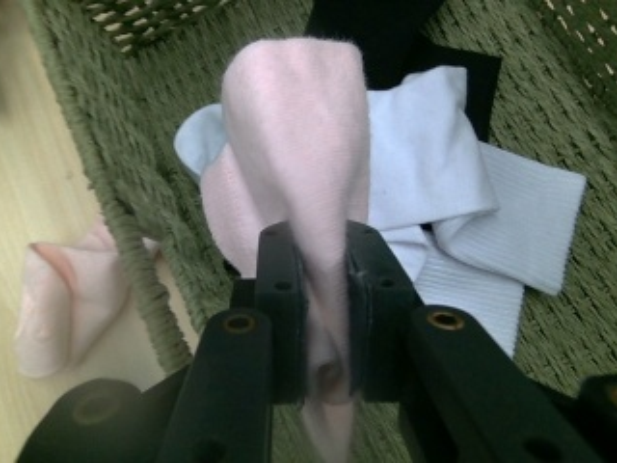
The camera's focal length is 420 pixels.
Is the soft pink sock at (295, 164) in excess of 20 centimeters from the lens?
No

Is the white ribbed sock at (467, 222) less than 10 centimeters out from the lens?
No

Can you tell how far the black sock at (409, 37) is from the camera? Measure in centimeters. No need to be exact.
About 23 centimeters

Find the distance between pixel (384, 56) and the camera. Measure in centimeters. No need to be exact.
About 24 centimeters

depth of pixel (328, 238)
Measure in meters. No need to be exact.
About 0.10 meters

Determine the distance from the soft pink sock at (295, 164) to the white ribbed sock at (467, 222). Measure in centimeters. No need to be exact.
About 15 centimeters

